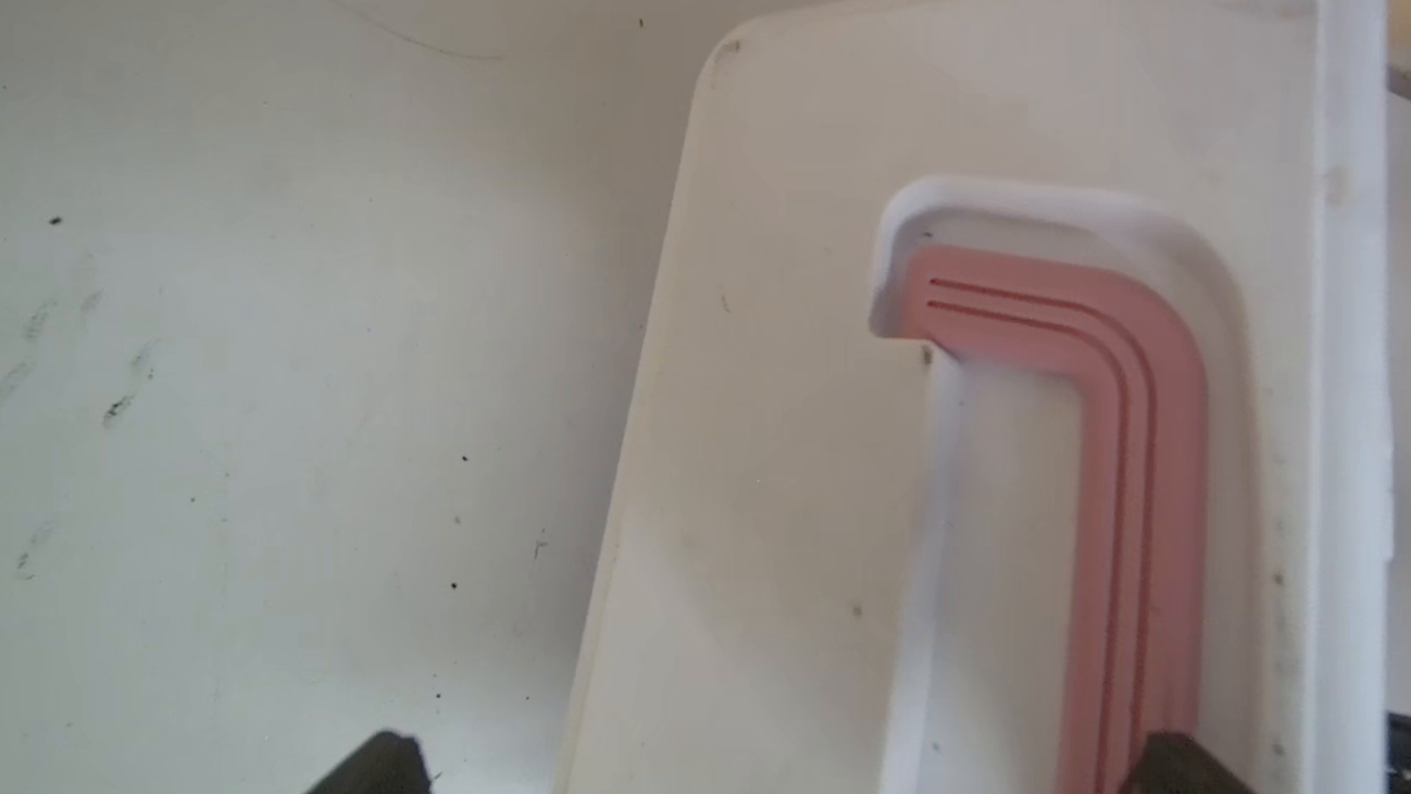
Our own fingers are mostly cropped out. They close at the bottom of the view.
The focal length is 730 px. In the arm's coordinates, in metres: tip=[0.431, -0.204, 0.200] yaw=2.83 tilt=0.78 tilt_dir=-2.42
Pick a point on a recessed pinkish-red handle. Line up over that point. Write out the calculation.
Recessed pinkish-red handle: pixel (1144, 501)
Spot straight below the gripper: (536, 608)
Gap right in the image ≈ 0.052 m
Gap up in the image ≈ 0.032 m
Image right, in the arm's axes = (cos(yaw), sin(yaw)) = (cos(2.83), sin(2.83)) = (-0.952, 0.307)
Image up, in the arm's axes = (-sin(yaw), cos(yaw)) = (-0.307, -0.952)
Move = gap right × image right + gap up × image up = 0.052 × (-0.952, 0.307) + 0.032 × (-0.307, -0.952) = (-0.059, -0.014) m
Goal = tip + move = (0.431, -0.204) + (-0.059, -0.014) = (0.372, -0.218) m
Length of the move = √((-0.059)² + (-0.014)²) = 0.061 m
Lined up before moving (within 0.02 m)? 0.061 ≥ 0.02, so no
